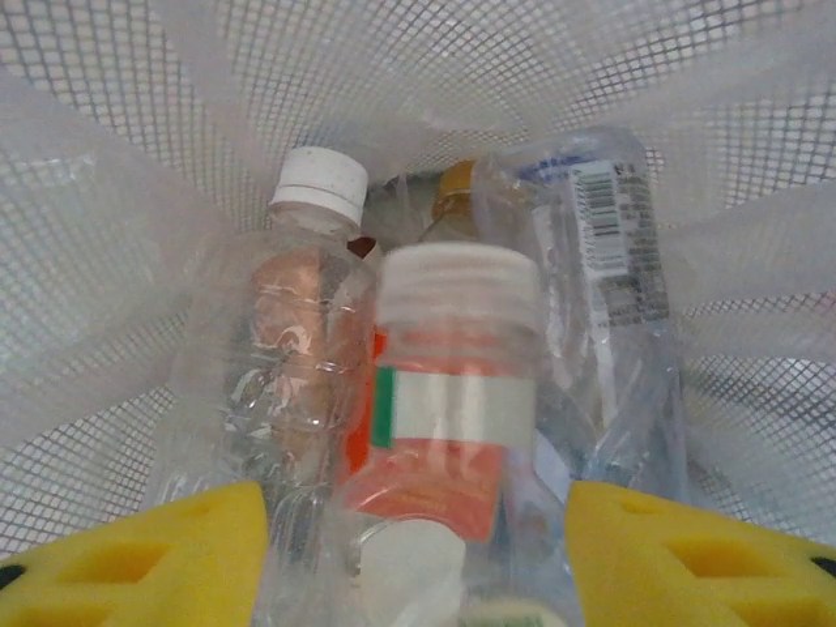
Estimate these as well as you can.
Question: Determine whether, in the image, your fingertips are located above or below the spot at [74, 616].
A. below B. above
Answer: B

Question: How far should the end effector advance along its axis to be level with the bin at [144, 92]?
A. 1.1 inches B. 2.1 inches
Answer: B

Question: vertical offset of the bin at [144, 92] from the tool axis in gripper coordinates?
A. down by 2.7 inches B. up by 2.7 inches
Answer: B

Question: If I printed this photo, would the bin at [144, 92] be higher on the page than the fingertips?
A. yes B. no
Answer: A

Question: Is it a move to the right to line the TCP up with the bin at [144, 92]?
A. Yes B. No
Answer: B

